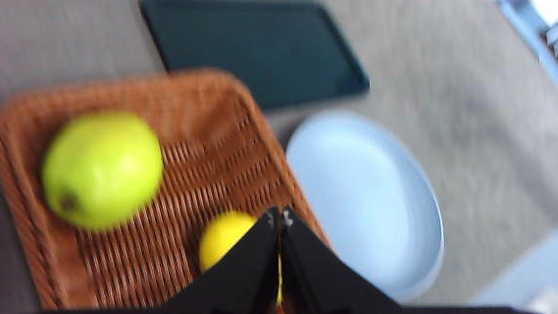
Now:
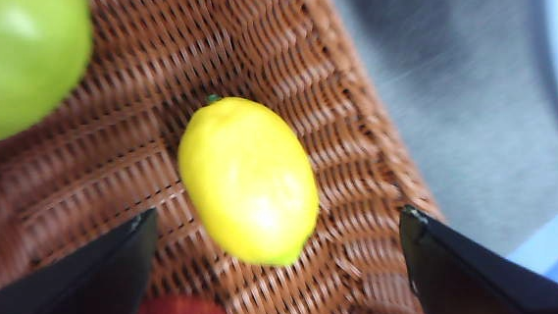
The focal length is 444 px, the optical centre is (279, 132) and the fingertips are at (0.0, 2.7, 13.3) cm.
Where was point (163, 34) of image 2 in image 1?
[188, 184]
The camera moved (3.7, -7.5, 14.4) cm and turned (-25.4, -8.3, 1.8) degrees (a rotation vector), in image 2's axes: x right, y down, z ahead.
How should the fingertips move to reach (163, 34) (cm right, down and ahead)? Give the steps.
Match in image 1: (188, 184)
Lens distortion: small
Without the rotation = (188, 184) rotated by (25.4, 8.3, -1.8) degrees = (250, -16)
Disparity in x = 250 - 163 = 87 px
Pixels from centre = 250 - 279 = -29 px
Depth = (focal length × move right - pixels from centre × move ahead) / disparity = (444 × 3.7 - (-29) × 14.4) / 87 = (1642.8 - (-417.6)) / 87 = 2060.4 / 87 = 23.7 cm
Right of the camera = (x - centre x) × depth / focal length = (163 - 279) × 23.7 / 444 = -6.2 cm
Down from the camera = (y - centre y) × depth / focal length = (34 - 132) × 23.7 / 444 = -5.2 cm
From the fingertips = (right, down, depth) - fingertips = (-6.2, -5.2, 23.7) - (0.0, 2.7, 13.3) = (-6.2, -7.9, 10.4) cm
Is that point where the fingertips would close? no
